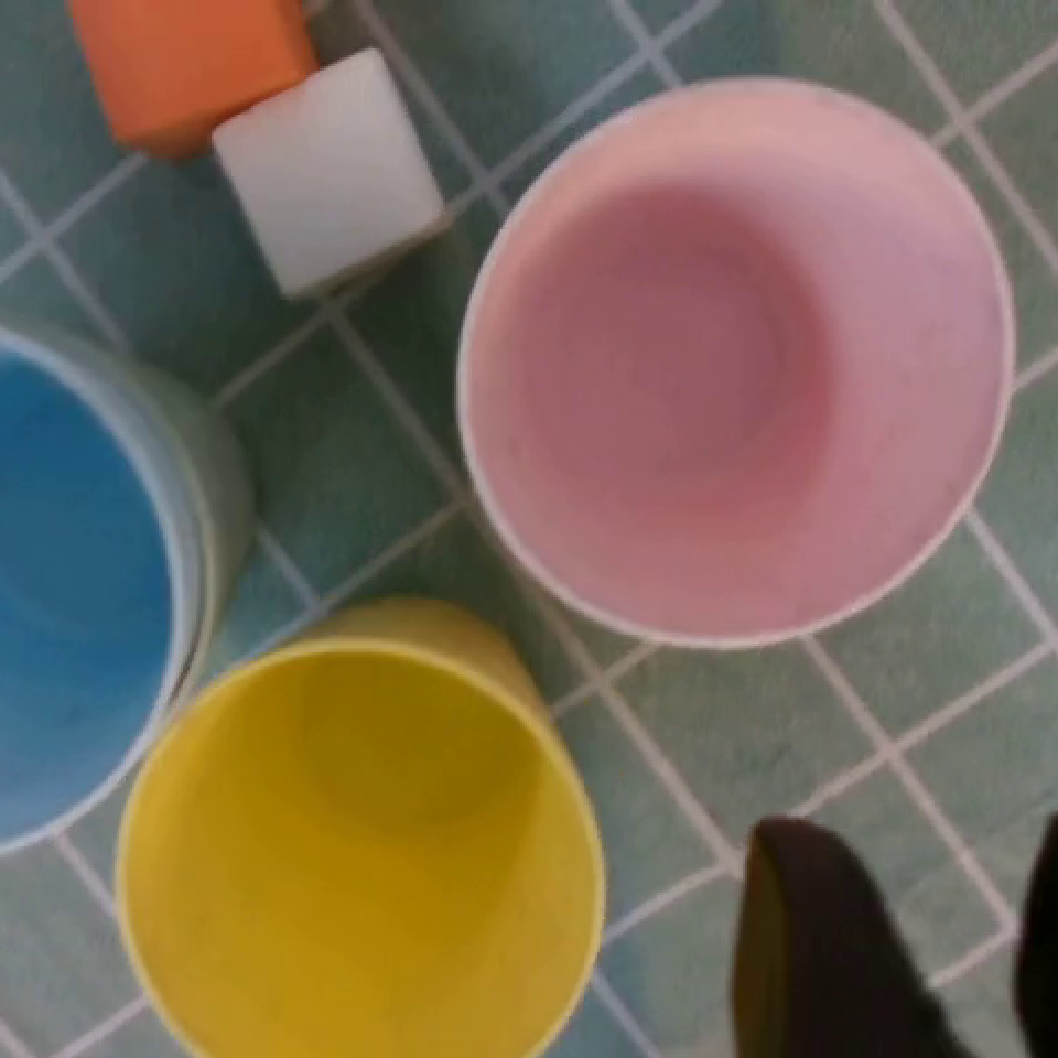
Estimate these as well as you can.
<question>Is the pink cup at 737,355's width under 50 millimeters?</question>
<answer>Nope</answer>
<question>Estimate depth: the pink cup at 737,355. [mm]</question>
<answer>257 millimeters</answer>
